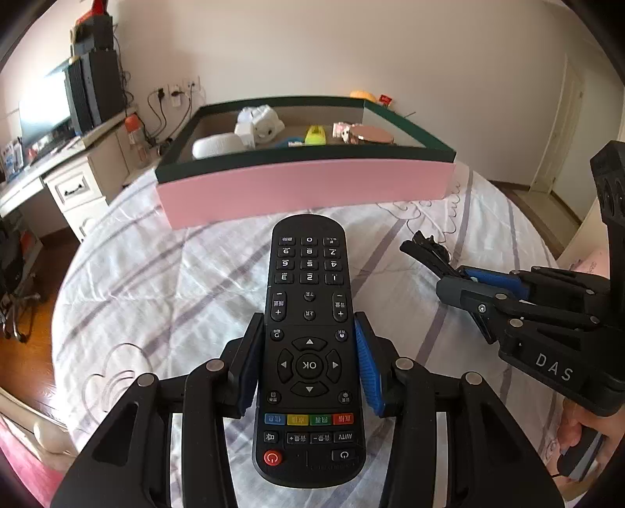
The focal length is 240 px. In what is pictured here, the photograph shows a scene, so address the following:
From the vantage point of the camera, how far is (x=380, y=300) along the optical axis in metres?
0.145

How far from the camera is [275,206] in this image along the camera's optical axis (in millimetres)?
196

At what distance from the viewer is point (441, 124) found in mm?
1304

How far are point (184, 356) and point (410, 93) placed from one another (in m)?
1.619

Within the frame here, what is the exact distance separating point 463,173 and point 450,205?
11.7cm

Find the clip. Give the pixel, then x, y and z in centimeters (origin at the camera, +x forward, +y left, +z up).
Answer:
(424, 250), at (14.7, -7.8, 0.4)

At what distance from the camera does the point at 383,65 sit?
0.977 meters

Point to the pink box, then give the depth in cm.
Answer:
(305, 191), 19.2 cm

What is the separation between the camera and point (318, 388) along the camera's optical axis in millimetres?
87

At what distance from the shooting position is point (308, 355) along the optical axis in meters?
0.096

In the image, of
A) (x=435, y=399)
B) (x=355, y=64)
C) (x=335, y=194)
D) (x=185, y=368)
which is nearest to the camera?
(x=435, y=399)

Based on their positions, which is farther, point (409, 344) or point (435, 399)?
point (409, 344)

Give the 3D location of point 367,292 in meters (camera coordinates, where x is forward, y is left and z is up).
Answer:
(0.149, -0.039, -0.023)

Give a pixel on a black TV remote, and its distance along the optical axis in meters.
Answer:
[309, 297], 0.115 meters

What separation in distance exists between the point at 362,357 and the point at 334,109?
0.385 m

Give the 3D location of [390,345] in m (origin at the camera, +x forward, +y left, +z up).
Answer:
(0.089, -0.034, -0.036)

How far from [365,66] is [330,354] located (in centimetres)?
142.4

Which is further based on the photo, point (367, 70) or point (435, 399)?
point (367, 70)

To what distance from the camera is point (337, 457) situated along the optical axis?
66 millimetres

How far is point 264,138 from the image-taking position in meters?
0.294
